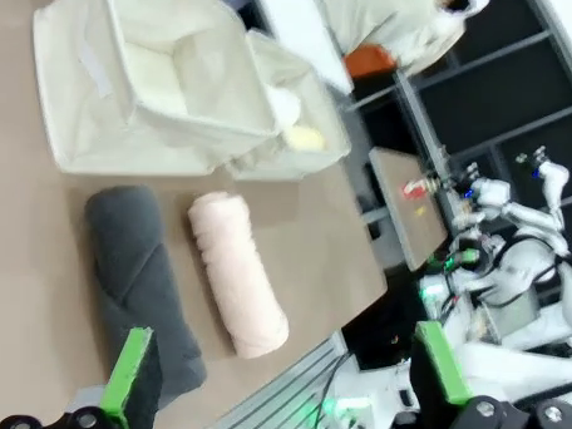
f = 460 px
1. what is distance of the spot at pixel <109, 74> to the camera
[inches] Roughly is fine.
around 16 in
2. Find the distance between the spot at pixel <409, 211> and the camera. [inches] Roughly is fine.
around 84 in
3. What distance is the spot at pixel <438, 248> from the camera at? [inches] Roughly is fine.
around 96 in
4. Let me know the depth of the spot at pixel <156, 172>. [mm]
around 561 mm
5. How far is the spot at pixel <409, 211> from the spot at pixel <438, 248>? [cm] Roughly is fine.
around 45 cm
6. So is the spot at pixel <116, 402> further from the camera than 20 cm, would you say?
no
